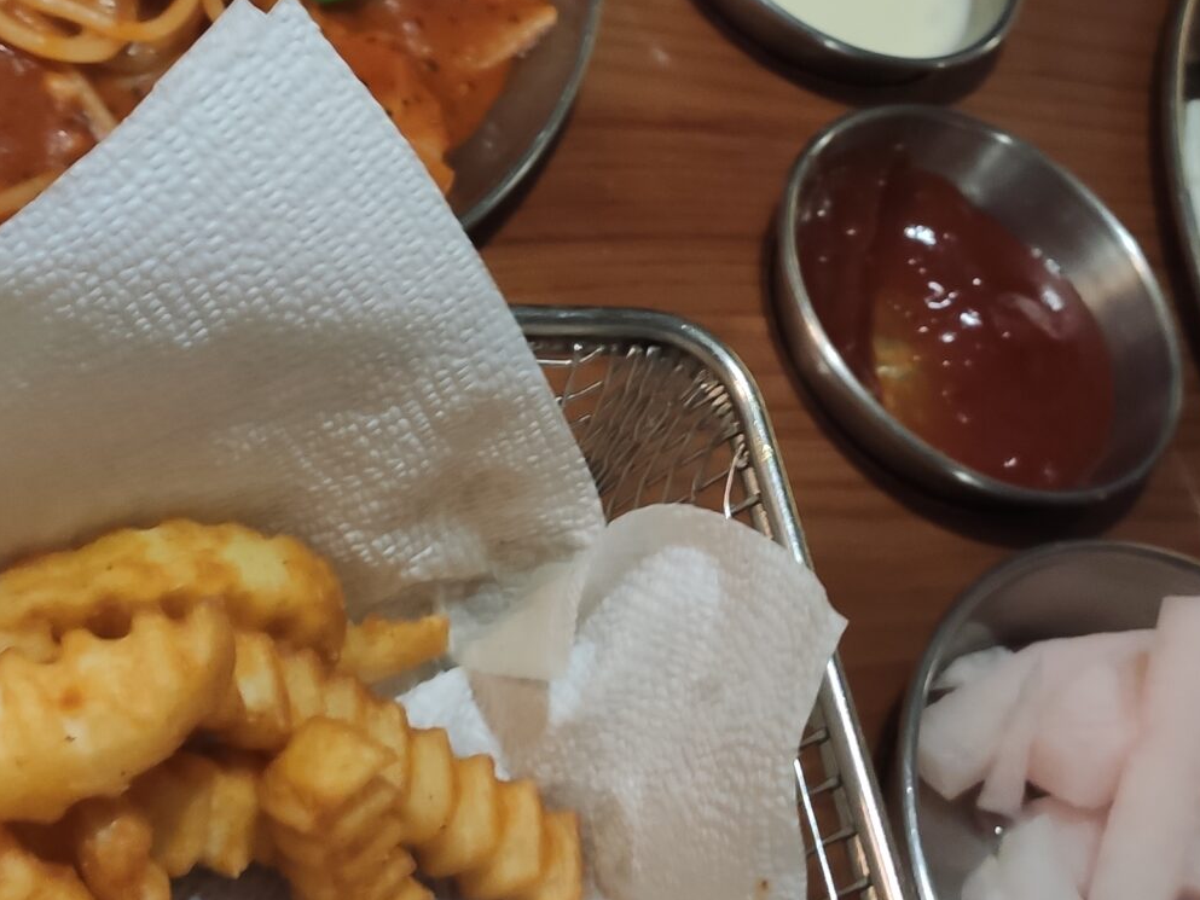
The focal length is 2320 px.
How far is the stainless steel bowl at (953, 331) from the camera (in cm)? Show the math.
Edges: (777, 310), (1169, 313)
True span ≈ 7.5 cm
Span in the image = √((1169 − 777)² + (313 − 310)²) = 392 px
Distance = focal length × true span / span in the image = 2320 × 7.5 / 392 = 44.4 cm
